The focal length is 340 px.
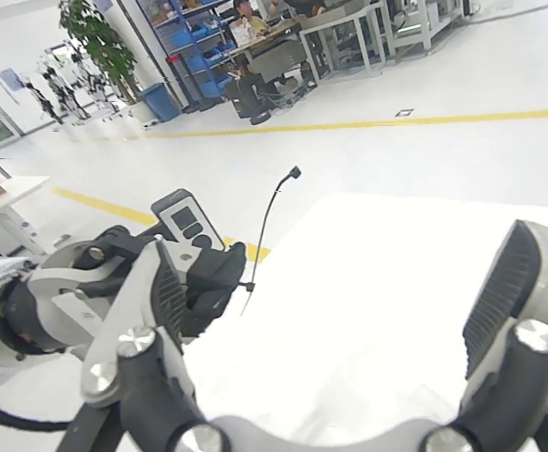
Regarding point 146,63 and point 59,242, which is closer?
point 59,242

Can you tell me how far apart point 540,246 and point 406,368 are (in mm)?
309

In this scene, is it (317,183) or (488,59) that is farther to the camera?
(488,59)

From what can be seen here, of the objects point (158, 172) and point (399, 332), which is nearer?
point (399, 332)

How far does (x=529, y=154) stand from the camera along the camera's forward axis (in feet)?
4.94

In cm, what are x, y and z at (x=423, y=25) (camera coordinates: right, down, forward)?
(158.6, -212.2, 323.6)

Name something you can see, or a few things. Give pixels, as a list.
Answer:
- zip tie [265, 226]

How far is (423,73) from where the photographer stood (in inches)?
117.90

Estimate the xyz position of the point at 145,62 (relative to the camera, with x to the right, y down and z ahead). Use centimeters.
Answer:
(-175.5, -231.3, 499.4)

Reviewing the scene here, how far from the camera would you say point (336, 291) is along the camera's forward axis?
0.46m

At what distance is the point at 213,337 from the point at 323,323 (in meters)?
0.17

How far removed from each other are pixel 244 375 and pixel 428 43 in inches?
154.91

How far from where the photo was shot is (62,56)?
242.15 inches

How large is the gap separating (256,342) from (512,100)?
7.910 ft

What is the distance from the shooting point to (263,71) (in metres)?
3.90

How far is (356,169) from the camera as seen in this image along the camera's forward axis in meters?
2.10

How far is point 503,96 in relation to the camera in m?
2.05

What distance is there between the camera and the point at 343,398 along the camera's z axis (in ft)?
1.12
